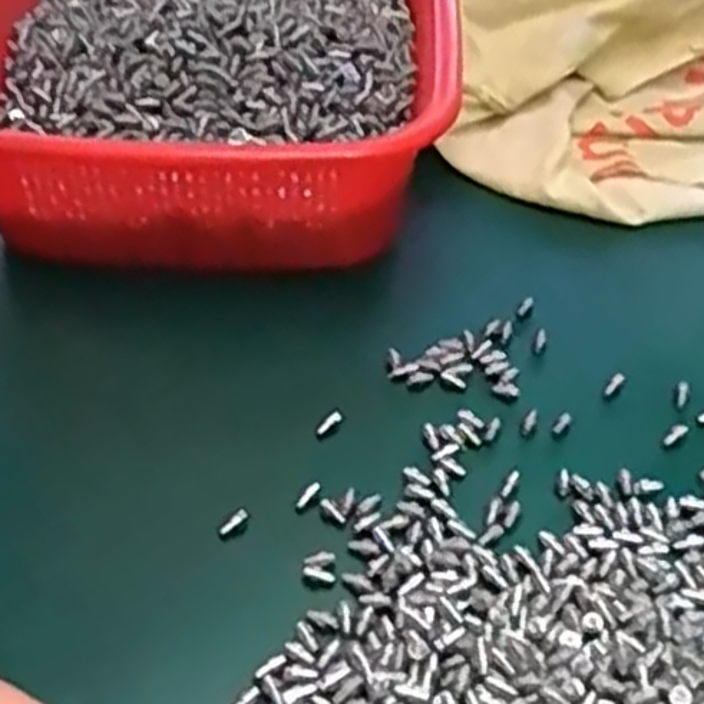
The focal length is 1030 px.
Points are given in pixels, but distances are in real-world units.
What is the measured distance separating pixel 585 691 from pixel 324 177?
0.196 m

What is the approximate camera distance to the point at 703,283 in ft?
1.394

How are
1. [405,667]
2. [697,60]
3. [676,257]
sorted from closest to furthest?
1. [405,667]
2. [676,257]
3. [697,60]

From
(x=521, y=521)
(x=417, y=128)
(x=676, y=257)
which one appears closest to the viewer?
(x=521, y=521)

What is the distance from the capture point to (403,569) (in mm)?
317

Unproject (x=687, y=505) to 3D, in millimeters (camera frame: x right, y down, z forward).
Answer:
(110, 51, 338)

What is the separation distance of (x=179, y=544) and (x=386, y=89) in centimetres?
22.5

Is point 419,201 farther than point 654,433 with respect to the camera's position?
Yes

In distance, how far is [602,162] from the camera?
469 mm

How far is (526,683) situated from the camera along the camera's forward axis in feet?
0.938

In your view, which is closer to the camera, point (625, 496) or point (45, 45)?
point (625, 496)

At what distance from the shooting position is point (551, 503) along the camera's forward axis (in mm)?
339

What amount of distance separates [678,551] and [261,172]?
0.191 metres

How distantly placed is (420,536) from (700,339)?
14.8cm

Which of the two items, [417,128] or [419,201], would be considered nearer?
[417,128]

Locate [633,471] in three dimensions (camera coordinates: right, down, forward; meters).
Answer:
(0.095, 0.040, 0.349)

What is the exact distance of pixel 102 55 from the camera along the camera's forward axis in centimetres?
43.3

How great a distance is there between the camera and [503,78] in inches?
18.67

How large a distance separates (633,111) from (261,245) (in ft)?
0.688

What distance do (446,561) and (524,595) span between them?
0.026 metres

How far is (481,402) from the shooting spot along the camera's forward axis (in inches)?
14.75

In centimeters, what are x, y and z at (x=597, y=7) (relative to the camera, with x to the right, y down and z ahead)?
(11.5, -16.1, 48.2)

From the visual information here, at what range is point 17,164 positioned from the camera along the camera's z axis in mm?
362
